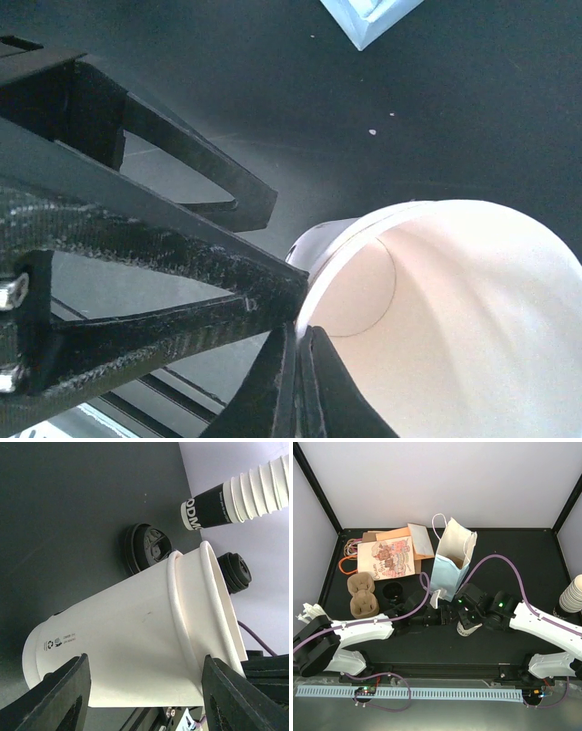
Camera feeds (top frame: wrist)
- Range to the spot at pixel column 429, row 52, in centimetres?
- 23.9 centimetres.
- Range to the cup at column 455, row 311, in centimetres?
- 14.2 centimetres.
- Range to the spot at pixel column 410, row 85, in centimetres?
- 24.1 centimetres.
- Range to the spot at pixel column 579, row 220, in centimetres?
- 22.8 centimetres.
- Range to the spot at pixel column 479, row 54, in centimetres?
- 23.4 centimetres.
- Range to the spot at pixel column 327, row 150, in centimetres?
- 25.0 centimetres.
